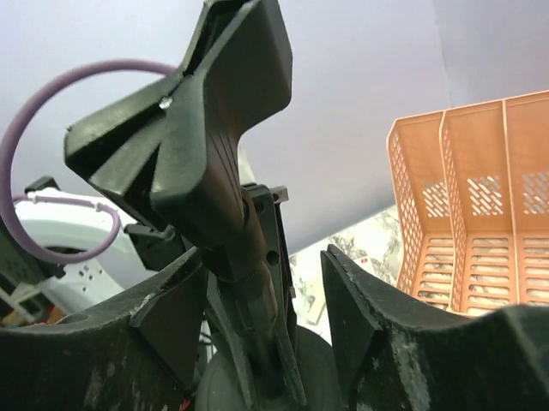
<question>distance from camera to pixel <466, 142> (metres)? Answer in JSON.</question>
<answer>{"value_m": 0.556}</answer>
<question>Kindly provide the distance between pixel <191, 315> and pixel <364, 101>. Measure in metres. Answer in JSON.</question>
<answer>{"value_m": 0.756}</answer>
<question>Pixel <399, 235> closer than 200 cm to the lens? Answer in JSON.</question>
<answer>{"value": true}</answer>
